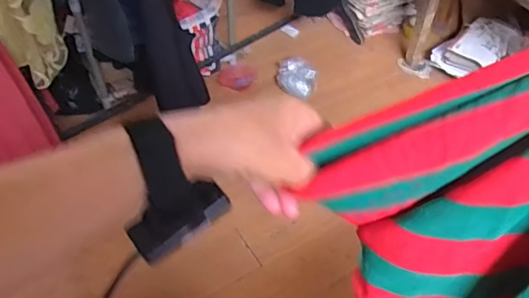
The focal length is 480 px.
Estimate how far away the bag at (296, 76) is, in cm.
182.6
